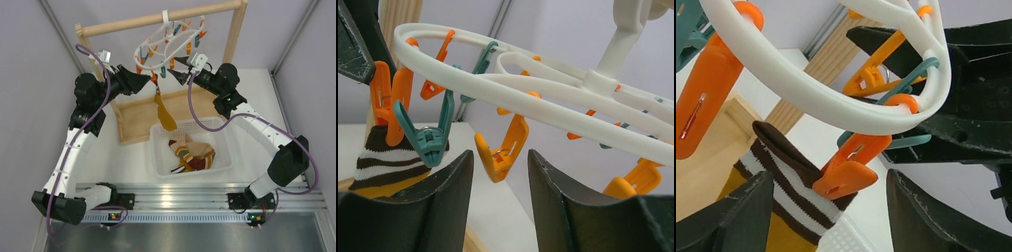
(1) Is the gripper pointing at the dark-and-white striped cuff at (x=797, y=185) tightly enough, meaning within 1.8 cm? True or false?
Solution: False
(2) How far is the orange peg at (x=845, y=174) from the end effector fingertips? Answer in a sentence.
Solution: I estimate 1.7 cm.
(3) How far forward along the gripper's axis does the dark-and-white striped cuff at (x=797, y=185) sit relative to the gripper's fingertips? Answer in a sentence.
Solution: That'd be 1.7 cm.
